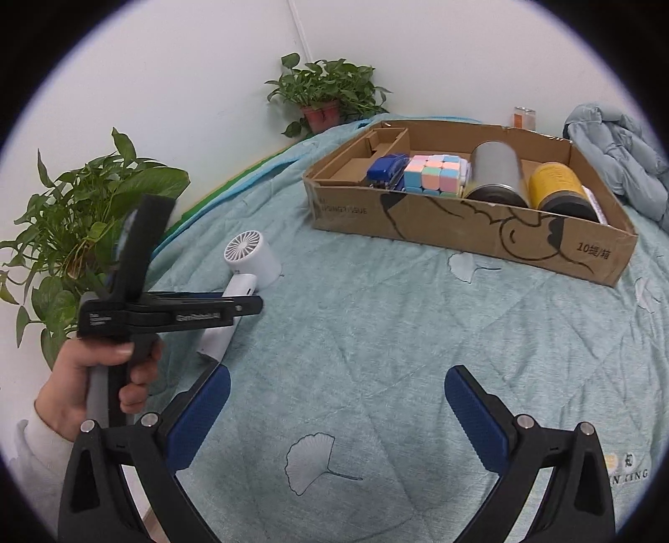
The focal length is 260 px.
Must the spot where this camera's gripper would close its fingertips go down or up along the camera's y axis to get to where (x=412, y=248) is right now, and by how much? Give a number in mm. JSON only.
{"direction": "up", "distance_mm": 81}

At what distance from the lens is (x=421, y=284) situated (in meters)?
0.236

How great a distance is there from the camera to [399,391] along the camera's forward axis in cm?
17.2

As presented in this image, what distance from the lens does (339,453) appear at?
0.149 metres

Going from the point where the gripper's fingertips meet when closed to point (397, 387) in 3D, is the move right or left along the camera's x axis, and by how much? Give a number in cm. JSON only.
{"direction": "right", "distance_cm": 4.3}

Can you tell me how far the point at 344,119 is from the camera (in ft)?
2.708

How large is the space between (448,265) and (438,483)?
20.1cm

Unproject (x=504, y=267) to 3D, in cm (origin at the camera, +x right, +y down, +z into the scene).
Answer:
(17.3, -2.2, 22.4)

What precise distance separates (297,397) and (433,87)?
100.4 centimetres

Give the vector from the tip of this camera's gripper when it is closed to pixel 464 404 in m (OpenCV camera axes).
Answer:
(0.049, 0.008, -0.045)

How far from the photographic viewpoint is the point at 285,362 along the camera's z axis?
8.37 inches

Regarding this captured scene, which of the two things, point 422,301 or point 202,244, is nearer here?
point 422,301

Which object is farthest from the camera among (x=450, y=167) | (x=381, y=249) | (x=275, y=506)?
(x=381, y=249)

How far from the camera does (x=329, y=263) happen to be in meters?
0.288

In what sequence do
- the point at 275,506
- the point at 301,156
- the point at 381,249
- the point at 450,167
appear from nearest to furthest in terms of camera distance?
the point at 275,506 → the point at 450,167 → the point at 381,249 → the point at 301,156

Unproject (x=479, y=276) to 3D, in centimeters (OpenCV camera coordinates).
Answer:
(14.0, -1.3, 22.6)

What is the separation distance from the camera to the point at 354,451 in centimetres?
14.8

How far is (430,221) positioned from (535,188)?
13.8cm

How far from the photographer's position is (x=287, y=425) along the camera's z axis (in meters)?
0.172

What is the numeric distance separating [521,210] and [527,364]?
0.134m

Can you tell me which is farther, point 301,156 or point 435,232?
point 301,156

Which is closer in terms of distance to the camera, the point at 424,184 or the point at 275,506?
the point at 275,506

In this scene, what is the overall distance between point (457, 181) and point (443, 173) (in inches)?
0.61

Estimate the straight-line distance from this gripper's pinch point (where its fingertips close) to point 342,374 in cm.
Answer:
7.0

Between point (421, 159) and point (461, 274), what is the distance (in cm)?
12.7

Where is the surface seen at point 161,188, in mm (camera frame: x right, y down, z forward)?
(-224, -128, 253)

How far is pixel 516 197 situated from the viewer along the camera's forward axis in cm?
18.3
